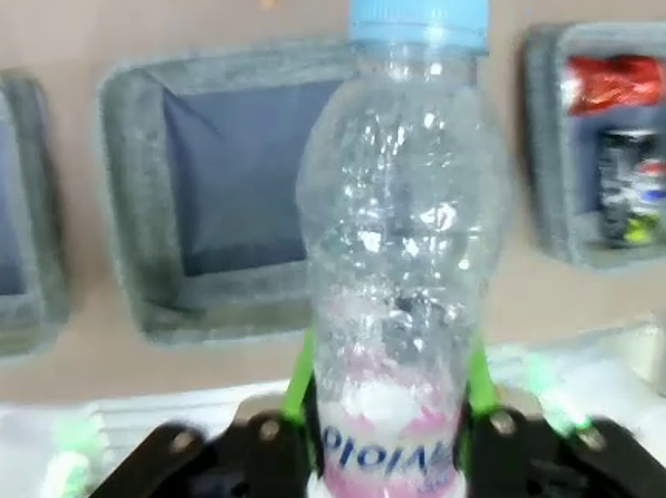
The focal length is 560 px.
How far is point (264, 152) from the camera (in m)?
0.47
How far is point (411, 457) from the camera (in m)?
0.12
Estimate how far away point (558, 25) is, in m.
0.47
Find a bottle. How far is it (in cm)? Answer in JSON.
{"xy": [406, 177], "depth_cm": 10.6}
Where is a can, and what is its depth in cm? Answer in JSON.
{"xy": [634, 172], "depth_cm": 50.1}
